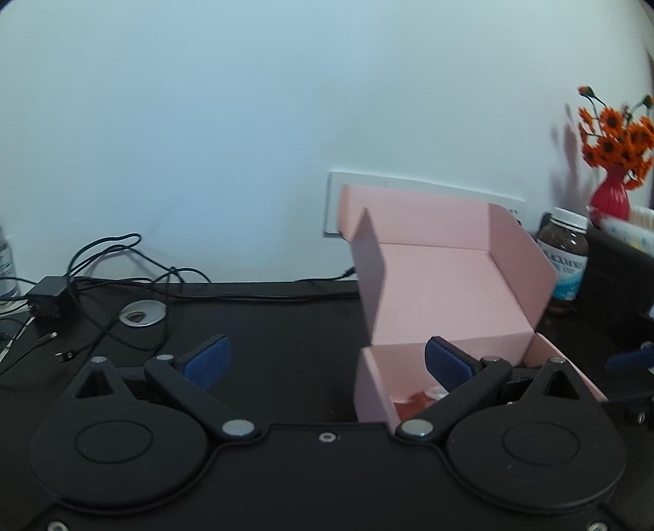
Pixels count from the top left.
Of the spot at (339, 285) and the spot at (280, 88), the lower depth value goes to the spot at (280, 88).
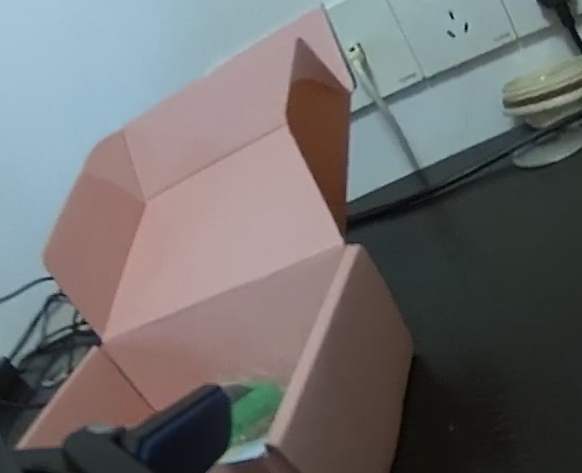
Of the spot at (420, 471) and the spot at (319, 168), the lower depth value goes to the spot at (420, 471).
